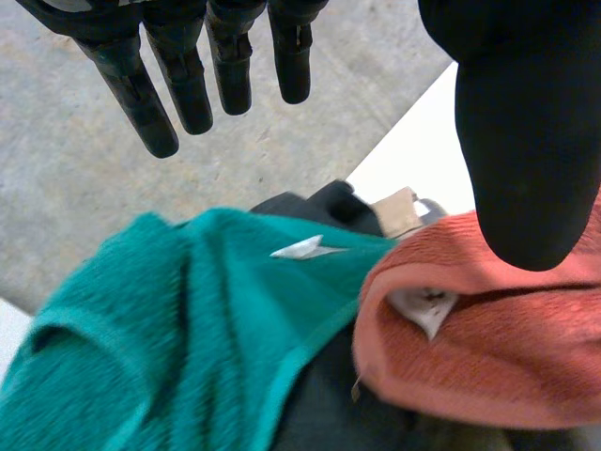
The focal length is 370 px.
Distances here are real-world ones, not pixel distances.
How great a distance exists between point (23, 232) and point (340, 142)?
1.542 feet

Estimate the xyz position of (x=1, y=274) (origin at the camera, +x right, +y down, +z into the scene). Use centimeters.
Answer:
(-40.9, 6.3, 49.8)

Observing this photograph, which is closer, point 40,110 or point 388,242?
point 388,242

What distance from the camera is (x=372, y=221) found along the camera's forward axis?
272mm

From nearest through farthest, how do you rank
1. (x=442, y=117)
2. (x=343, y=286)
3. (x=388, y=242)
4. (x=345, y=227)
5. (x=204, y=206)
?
(x=343, y=286) < (x=388, y=242) < (x=345, y=227) < (x=442, y=117) < (x=204, y=206)

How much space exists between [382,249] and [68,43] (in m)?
0.50

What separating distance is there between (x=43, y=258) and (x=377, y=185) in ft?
1.53

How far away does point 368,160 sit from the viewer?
0.58 metres

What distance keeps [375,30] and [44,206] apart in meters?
0.54

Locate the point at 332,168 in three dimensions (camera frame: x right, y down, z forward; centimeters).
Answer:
(5.0, -9.6, 59.2)

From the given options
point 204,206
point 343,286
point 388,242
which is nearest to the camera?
point 343,286

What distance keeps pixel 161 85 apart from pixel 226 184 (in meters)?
0.16

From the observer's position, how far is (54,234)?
0.51 meters

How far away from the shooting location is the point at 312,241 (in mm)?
226

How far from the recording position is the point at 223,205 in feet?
1.86

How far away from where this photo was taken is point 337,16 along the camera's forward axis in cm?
54.9

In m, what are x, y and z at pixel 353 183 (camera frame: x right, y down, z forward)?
(0.079, -0.068, 0.558)

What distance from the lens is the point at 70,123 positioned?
0.49m

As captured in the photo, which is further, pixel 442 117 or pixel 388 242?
pixel 442 117

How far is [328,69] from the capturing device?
560mm

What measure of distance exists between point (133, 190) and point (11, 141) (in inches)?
6.16

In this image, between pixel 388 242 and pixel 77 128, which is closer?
pixel 388 242

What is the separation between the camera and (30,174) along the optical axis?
48.4 cm
